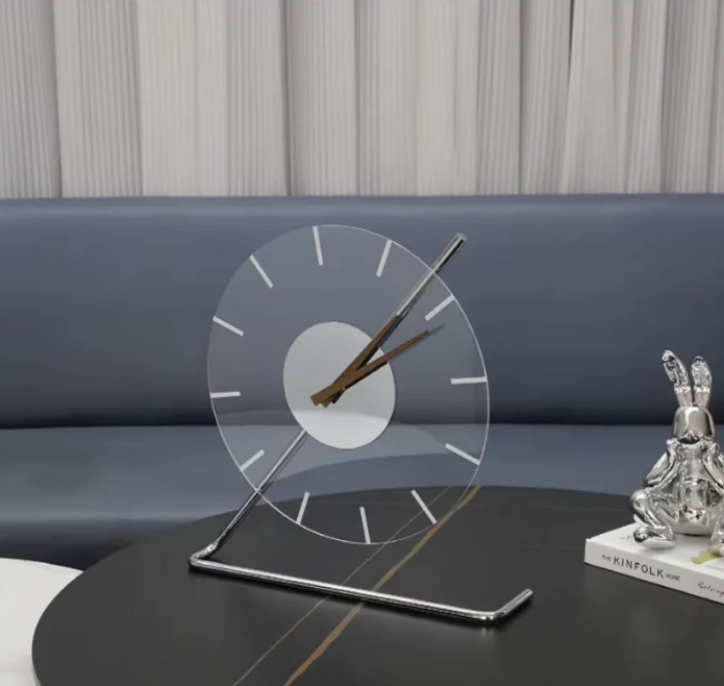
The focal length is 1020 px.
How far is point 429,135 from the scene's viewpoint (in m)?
2.26

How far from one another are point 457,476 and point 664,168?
153cm

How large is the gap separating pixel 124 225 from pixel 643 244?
1078 millimetres

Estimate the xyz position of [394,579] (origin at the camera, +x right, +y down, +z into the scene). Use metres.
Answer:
(0.03, 0.24, 1.04)

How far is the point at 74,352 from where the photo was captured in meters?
2.13

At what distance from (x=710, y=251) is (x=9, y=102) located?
1.56 meters

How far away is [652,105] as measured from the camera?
225 centimetres

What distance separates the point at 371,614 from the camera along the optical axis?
0.95 meters

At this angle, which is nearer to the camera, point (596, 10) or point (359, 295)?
point (359, 295)

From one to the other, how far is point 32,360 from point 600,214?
4.00 feet

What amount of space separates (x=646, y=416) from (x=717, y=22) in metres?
0.89

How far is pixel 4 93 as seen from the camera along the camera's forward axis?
228cm

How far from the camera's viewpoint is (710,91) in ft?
7.45

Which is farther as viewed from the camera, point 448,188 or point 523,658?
point 448,188

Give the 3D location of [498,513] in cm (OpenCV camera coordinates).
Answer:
(17, 21, 126)

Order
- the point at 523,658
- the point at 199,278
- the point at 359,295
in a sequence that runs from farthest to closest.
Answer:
1. the point at 199,278
2. the point at 359,295
3. the point at 523,658

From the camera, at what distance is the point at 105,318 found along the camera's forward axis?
213 cm

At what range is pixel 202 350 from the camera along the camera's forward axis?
212cm

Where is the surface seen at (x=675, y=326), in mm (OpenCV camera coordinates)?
(648, -33, 2107)

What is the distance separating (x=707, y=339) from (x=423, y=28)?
905 millimetres

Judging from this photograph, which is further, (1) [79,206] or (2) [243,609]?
(1) [79,206]

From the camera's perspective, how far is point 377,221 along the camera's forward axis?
6.97ft

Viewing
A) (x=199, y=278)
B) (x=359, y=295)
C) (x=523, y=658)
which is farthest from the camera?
(x=199, y=278)
